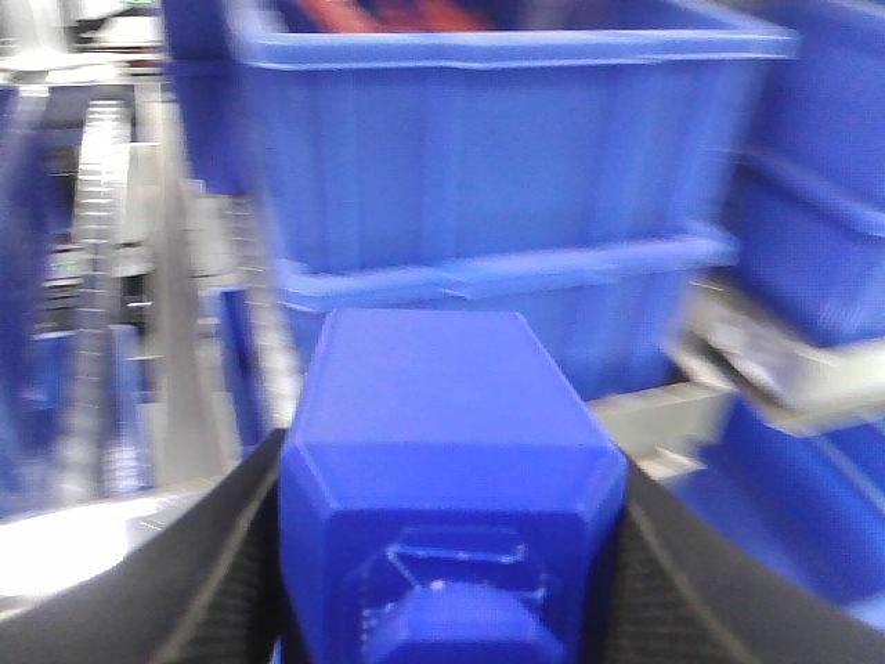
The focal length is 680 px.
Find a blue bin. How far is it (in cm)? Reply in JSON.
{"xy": [452, 483], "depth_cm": 8.4}
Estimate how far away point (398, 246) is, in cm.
47.9
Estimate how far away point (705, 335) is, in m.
0.706
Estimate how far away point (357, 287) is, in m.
0.469
